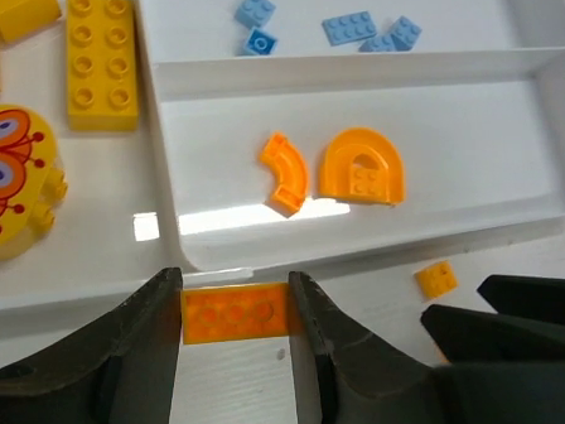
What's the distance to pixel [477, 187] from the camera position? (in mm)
It's 305 millimeters away.
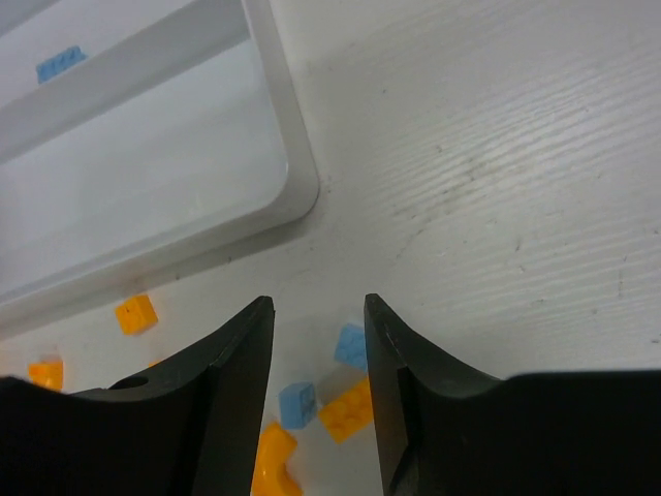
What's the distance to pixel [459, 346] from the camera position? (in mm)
It's 171 millimeters away.
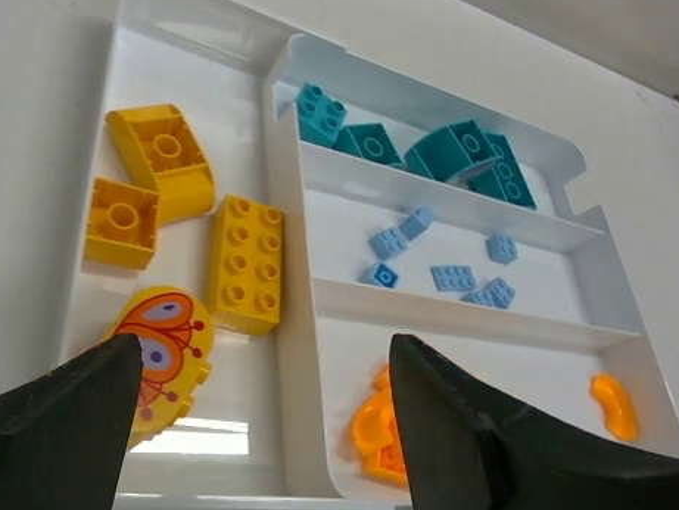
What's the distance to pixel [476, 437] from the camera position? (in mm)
It's 86 millimeters away.
